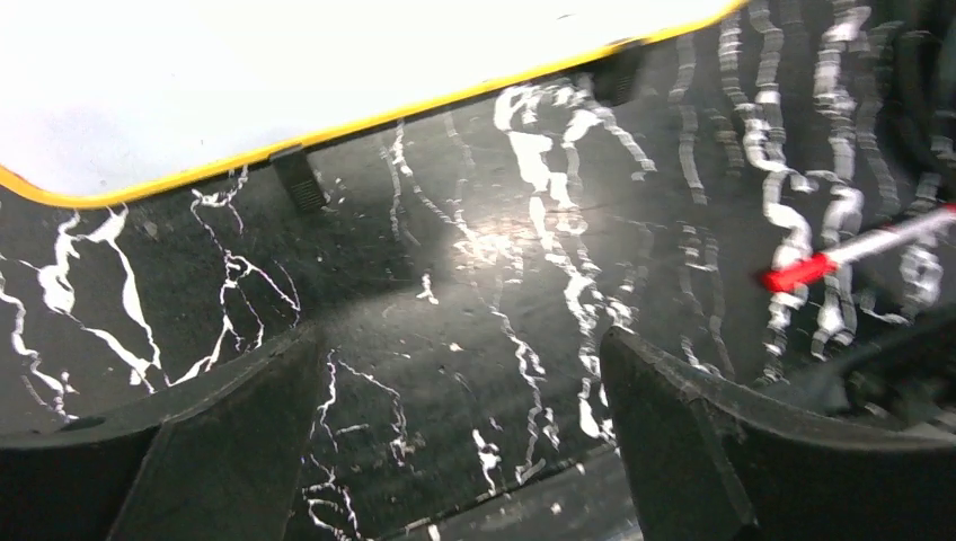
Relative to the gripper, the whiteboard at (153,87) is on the left.
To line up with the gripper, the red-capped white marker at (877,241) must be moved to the left in this image.
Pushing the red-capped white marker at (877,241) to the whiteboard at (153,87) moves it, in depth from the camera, closer
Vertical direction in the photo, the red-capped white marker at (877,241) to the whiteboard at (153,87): up.
